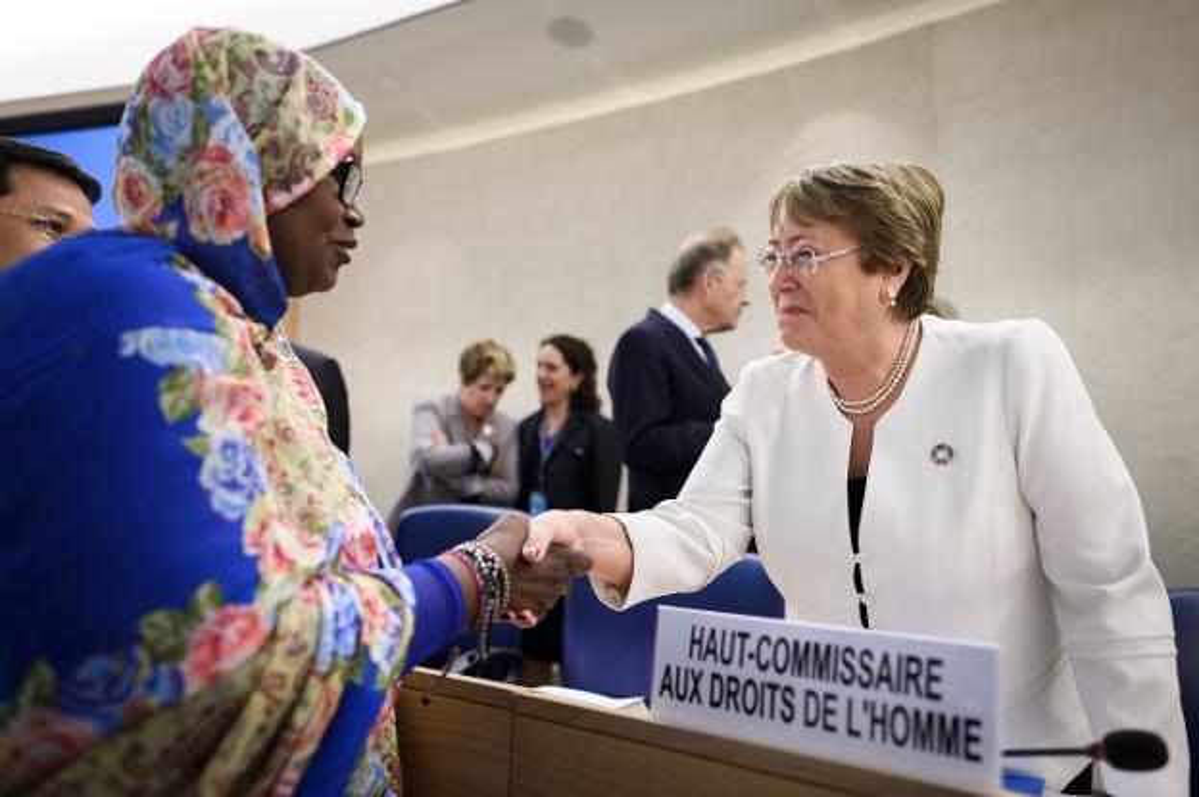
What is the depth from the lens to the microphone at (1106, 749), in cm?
83.2
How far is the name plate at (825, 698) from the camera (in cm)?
90.5
